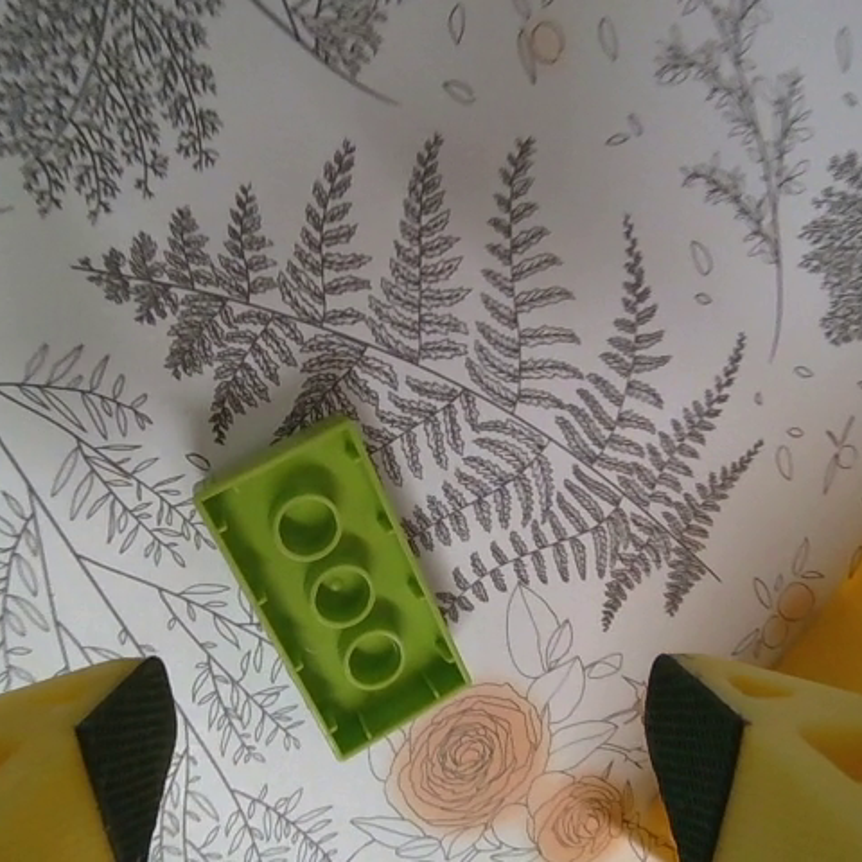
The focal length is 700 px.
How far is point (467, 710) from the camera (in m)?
0.165
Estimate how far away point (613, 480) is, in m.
0.165
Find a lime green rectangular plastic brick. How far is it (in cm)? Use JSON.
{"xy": [304, 525], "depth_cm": 13.5}
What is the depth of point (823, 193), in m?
0.167
